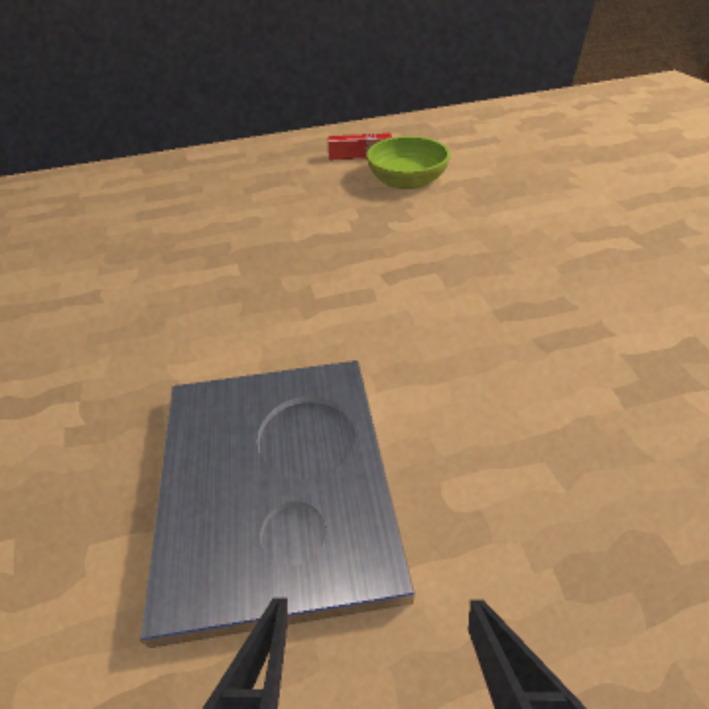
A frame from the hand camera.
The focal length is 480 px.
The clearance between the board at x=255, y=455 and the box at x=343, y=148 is 0.231 metres.
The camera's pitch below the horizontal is 46°.
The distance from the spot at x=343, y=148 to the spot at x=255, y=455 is 0.283 metres.
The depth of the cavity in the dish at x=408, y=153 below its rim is 0.013 metres.
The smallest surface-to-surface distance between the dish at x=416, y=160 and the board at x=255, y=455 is 0.172 metres.
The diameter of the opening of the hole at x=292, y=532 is 0.023 metres.
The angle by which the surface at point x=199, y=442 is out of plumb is 90°.
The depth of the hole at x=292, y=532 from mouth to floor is 0.004 metres.
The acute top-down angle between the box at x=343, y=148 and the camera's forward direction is 89°.
